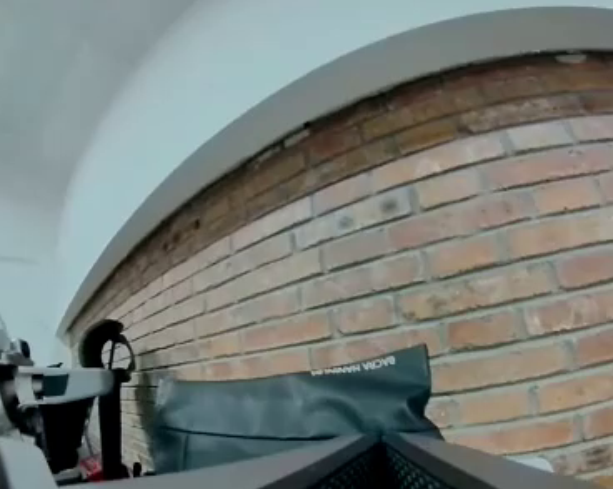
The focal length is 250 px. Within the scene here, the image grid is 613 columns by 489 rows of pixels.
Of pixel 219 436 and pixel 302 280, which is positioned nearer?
pixel 219 436

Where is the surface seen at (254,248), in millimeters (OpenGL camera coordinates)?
(-117, -8, -588)

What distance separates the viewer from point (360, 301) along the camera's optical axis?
40.9 cm

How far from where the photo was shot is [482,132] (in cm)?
36.3

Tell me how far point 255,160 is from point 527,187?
58.7cm

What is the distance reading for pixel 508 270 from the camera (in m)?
0.28

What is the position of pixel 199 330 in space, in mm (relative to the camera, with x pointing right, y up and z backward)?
(-294, -211, -654)

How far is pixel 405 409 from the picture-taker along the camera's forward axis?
0.15 meters

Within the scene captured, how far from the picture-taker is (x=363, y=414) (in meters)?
0.16

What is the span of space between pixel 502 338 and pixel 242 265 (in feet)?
1.78

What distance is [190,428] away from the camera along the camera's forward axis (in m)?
0.21

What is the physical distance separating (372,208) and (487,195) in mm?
194

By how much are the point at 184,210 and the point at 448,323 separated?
0.81m

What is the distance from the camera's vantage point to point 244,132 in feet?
1.77

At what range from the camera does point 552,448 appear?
0.535 feet

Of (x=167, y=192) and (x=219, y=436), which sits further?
(x=167, y=192)

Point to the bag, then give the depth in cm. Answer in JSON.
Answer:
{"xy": [295, 398], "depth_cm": 20.7}
